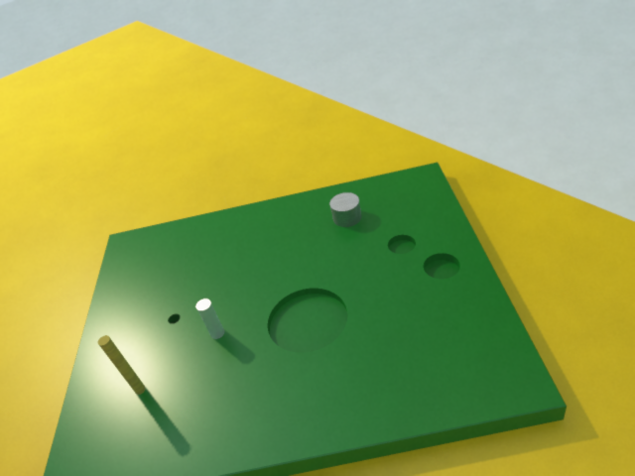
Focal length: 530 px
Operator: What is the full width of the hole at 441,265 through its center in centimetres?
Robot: Approximately 2 cm.
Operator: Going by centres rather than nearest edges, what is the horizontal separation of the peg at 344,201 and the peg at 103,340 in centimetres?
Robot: Approximately 15 cm.
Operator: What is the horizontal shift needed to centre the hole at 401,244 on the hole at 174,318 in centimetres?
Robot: Approximately 13 cm.
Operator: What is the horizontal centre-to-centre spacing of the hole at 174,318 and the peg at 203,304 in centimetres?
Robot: Approximately 3 cm.
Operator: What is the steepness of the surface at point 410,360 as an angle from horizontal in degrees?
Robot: Approximately 0°.
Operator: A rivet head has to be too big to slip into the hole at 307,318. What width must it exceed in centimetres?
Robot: Approximately 4 cm.
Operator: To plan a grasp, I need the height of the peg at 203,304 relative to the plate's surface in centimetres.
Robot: Approximately 2 cm.
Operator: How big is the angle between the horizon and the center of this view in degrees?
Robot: Approximately 41°.
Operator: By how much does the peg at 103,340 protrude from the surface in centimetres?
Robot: Approximately 4 cm.
